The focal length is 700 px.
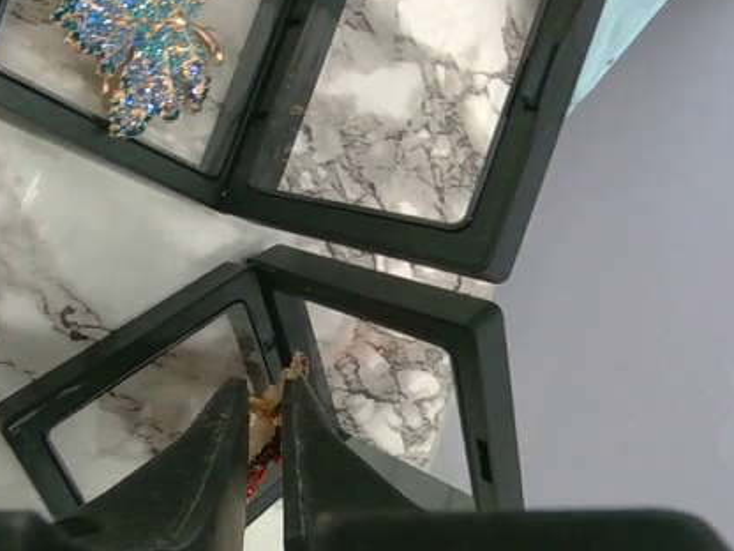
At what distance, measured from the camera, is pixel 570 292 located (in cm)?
30.8

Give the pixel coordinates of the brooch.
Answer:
[263, 428]

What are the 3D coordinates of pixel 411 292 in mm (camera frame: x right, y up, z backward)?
(9, -3, -140)

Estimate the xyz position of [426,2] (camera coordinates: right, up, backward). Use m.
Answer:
(0.017, 0.081, -0.212)

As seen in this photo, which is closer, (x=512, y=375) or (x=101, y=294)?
(x=101, y=294)

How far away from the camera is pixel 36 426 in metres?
0.14

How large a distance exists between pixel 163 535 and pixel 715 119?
0.955 ft

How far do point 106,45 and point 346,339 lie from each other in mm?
119

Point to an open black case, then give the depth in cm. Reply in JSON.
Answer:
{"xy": [487, 408], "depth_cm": 13.3}

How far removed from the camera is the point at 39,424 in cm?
13.9

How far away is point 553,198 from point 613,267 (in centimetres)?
4.3

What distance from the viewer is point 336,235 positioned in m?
0.14

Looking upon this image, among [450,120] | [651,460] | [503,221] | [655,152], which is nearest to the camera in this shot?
[503,221]

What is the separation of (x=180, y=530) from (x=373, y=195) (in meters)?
0.15

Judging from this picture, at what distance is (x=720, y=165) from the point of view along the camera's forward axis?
289mm

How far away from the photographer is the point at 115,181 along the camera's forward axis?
14.9cm

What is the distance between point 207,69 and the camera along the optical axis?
0.488 ft

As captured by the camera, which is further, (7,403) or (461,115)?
(461,115)

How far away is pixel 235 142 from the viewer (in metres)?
0.16
